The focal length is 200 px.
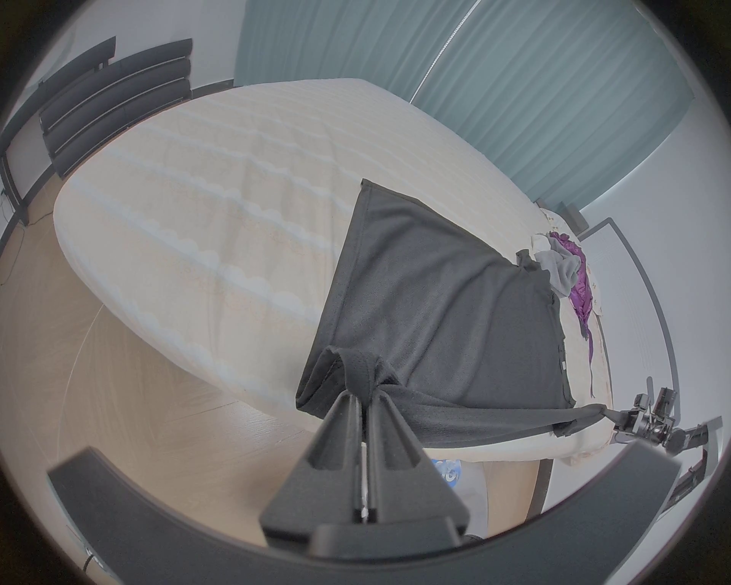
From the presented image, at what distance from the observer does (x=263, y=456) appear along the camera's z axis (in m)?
0.383

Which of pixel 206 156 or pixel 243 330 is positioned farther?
pixel 206 156

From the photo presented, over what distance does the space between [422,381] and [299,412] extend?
0.122m

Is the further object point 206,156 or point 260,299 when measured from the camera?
point 206,156

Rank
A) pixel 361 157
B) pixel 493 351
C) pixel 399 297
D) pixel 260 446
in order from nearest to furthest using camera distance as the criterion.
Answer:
pixel 399 297 < pixel 493 351 < pixel 361 157 < pixel 260 446

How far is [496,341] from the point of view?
25.5cm

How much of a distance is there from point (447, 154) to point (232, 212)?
709 mm

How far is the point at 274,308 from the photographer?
0.162 m

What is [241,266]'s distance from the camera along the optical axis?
16.2cm

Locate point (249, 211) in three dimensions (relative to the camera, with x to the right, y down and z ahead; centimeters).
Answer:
(-12.4, -8.7, 18.6)

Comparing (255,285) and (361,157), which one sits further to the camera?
(361,157)

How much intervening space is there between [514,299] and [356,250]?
0.317 m

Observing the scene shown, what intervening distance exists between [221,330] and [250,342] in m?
0.027

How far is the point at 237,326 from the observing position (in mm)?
145

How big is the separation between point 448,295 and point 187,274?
0.945 feet

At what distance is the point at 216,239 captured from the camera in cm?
15.9

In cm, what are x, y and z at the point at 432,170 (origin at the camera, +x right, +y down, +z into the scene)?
(17.0, -30.3, 42.9)

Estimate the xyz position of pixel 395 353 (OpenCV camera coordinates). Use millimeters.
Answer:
(30, 59, 185)

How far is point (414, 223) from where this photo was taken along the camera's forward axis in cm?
28.2

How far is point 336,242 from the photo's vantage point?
0.217m

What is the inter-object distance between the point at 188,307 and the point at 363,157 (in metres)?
0.357

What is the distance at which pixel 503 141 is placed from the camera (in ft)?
3.417

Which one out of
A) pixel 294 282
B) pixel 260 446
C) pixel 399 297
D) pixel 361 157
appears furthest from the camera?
pixel 260 446
